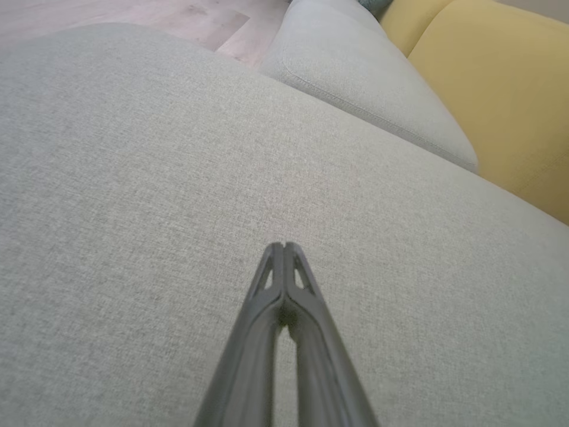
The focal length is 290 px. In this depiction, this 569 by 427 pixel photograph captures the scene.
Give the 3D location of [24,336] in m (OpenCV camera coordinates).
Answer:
(-0.113, 0.053, 0.118)

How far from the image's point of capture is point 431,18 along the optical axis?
1411 millimetres

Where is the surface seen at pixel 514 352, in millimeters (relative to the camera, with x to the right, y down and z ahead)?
(178, 107, 213)

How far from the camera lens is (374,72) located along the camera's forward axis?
70.5cm

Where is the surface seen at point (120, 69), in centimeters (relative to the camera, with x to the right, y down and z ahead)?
(-15.4, -13.5, 27.1)

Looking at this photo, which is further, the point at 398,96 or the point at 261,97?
the point at 398,96

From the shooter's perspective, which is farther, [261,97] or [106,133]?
[261,97]

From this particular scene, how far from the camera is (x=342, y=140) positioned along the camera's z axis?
33.1 centimetres

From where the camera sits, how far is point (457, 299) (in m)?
0.224

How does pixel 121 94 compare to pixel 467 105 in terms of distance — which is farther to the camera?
pixel 467 105

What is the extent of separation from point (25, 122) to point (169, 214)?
4.71 inches

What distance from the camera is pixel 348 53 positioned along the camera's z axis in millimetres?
733

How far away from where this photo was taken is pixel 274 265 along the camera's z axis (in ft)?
0.297

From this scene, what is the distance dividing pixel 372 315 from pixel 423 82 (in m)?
1.005

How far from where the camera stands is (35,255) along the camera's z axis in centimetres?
13.7

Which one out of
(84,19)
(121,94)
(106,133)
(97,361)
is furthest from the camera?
(84,19)

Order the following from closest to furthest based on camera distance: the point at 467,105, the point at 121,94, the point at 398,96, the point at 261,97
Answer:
1. the point at 121,94
2. the point at 261,97
3. the point at 398,96
4. the point at 467,105

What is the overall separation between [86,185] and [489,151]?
0.865m

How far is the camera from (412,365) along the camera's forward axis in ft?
0.578

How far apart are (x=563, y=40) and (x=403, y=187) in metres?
0.769

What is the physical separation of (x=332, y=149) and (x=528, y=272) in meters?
0.241

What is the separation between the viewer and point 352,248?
8.56 inches

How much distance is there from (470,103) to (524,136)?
0.890 feet
